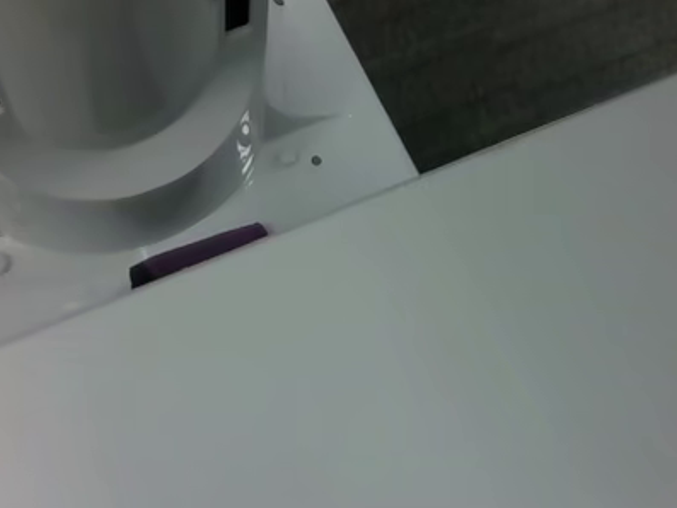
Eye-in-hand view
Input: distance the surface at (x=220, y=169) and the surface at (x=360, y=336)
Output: 51.9 cm
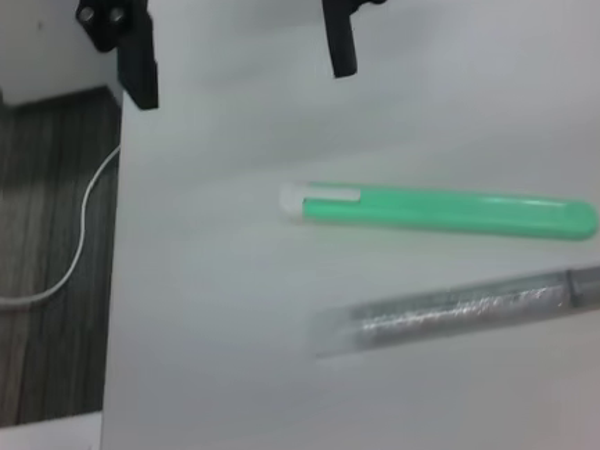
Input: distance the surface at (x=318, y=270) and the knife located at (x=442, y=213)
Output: 5.6 cm
